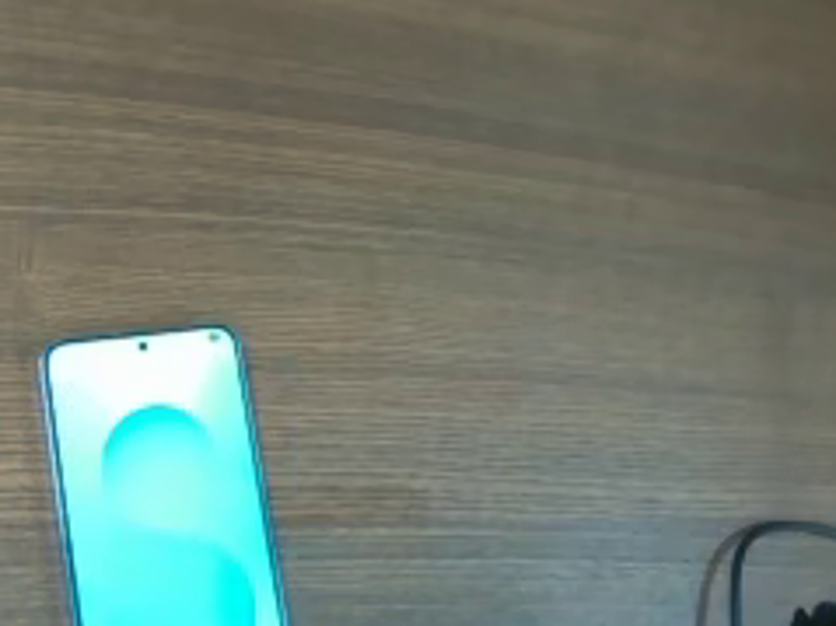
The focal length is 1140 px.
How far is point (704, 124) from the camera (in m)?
0.531
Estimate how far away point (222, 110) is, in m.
0.434
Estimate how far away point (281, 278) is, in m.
0.425
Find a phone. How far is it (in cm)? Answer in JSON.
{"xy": [145, 393], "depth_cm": 38.5}
